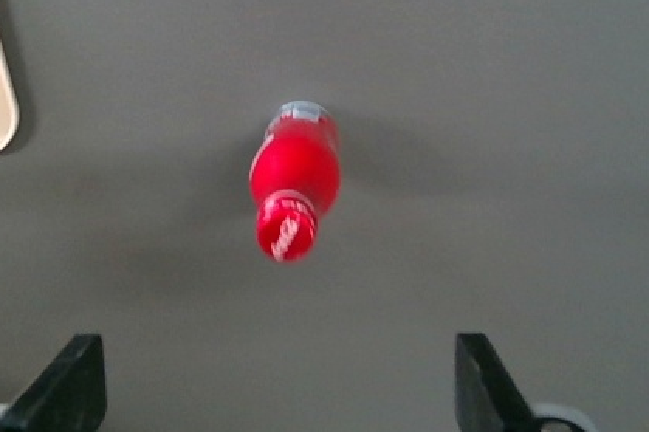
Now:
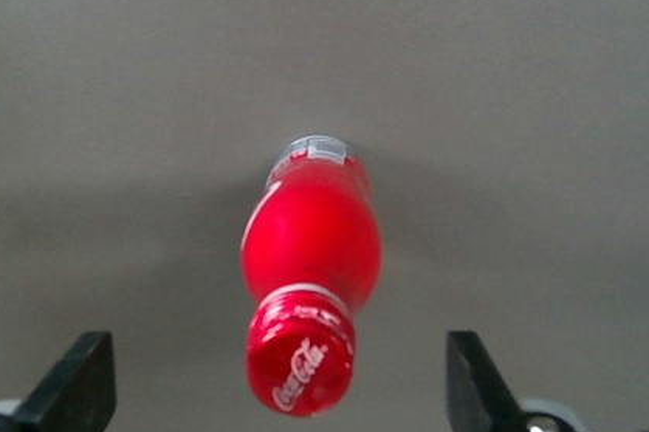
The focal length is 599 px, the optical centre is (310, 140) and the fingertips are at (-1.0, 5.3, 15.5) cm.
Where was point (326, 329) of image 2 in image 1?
[300, 212]
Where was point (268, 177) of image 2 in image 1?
[265, 133]
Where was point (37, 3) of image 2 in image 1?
[91, 11]
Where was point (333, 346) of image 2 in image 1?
[304, 224]
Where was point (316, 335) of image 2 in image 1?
[293, 214]
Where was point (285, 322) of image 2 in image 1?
[276, 215]
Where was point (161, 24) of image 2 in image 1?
[183, 23]
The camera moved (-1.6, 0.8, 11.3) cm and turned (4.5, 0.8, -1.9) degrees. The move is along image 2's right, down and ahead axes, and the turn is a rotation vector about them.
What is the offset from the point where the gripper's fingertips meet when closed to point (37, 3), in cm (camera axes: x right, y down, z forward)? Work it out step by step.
Match in image 1: (91, 11)
Lens distortion: small
Corrected for the turn = (91, 11) rotated by (-4.5, -0.8, 1.9) degrees = (88, 52)
Parallax in x = 88 - 37 = 51 px
Pixels from centre = 88 - 310 = -222 px
Depth = (focal length * move right - pixels from centre * move ahead) / parallax = (599 * (-1.6) - (-222) * 11.3) / 51 = (-958.4 - (-2508.6)) / 51 = 1550.2 / 51 = 30.4 cm
Right of the camera ≈ -14.0 cm
Down from the camera ≈ -7.0 cm
From the fingertips = (right, down, depth) - fingertips = (-14.0, -7.0, 30.4) - (-1.0, 5.3, 15.5) = (-13.0, -12.3, 14.9) cm
Would the fingertips close on that exact spot? no
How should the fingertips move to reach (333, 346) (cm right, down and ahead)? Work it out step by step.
Match in image 1: (304, 224)
Lens distortion: small
Corrected for the turn = (304, 224) rotated by (-4.5, -0.8, 1.9) degrees = (292, 272)
Parallax in y = 272 - 346 = -74 px
Pixels from centre = 272 - 140 = 132 px
Depth = (focal length * move down - pixels from centre * move ahead) / parallax = (599 * 0.8 - 132 * 11.3) / (-74) = (479.2 - 1491.6) / (-74) = -1012.4 / (-74) = 13.7 cm
Right of the camera = (x - centre x) * depth / focal length = (333 - 310) * 13.7 / 599 = 0.5 cm
Down from the camera = (y - centre y) * depth / focal length = (346 - 140) * 13.7 / 599 = 4.7 cm
From the fingertips = (right, down, depth) - fingertips = (0.5, 4.7, 13.7) - (-1.0, 5.3, 15.5) = (1.5, -0.6, -1.8) cm
Would the fingertips close on that exact spot? yes
